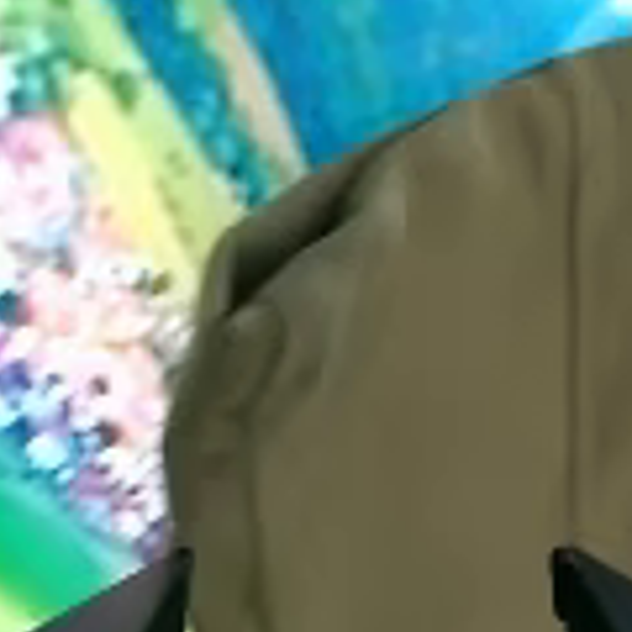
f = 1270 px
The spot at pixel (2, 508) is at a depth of 18cm.
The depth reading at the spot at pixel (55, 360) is 18cm.
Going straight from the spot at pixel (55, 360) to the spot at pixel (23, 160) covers 3cm.
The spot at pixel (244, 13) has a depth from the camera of 20cm.
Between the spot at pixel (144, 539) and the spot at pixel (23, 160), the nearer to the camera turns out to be the spot at pixel (23, 160).
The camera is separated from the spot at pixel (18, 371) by 18cm.
